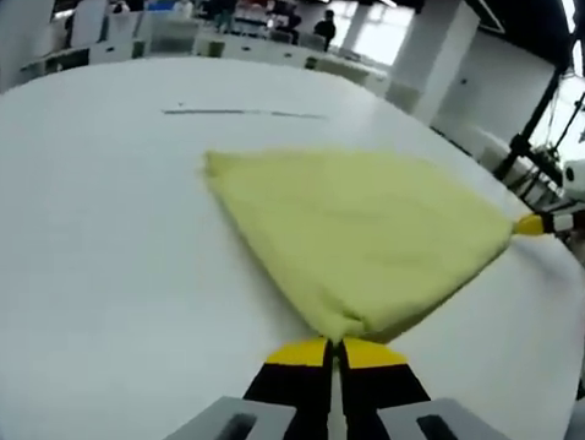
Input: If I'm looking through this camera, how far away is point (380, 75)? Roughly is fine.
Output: 102 inches.
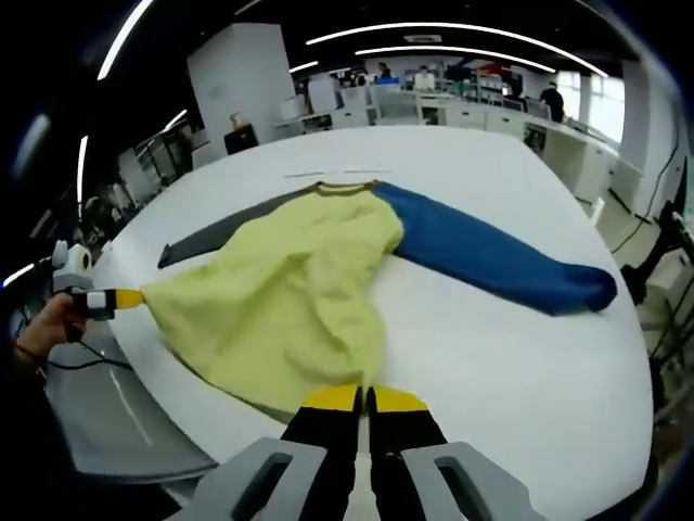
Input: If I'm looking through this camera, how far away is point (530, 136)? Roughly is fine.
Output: 100 inches.
